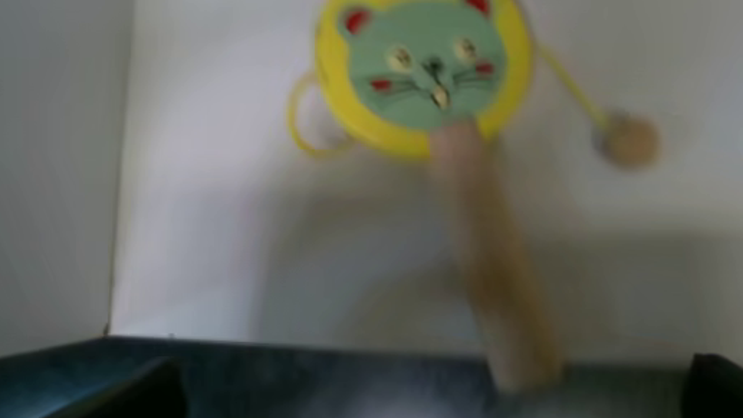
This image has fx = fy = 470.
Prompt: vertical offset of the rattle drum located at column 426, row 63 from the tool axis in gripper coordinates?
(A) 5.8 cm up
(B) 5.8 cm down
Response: (A) 5.8 cm up

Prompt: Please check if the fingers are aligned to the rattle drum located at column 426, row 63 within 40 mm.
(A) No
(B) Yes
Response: (A) No

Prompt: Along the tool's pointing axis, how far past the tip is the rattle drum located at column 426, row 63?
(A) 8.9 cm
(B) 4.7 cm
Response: (B) 4.7 cm

